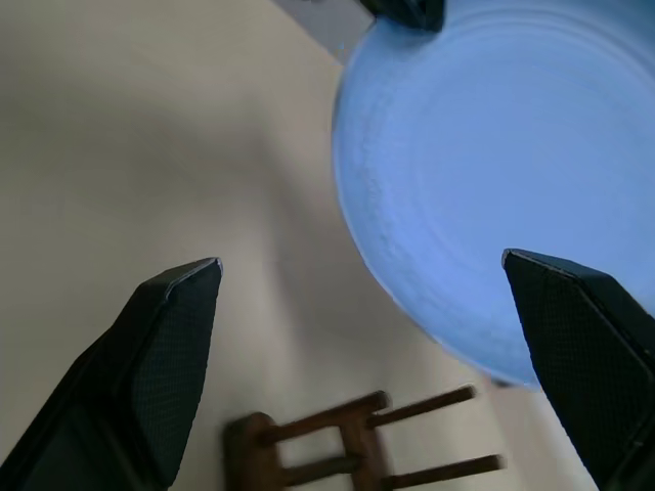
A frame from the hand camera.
[request] Depth order question: does the spot at pixel (367,447) come after the spot at pixel (609,426) going away from the camera? Format: JSON
[reply] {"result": true}
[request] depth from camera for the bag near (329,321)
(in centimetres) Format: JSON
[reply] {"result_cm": null}
[request] Where in the image can you see the blue plate? Format: JSON
[reply] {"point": [491, 174]}
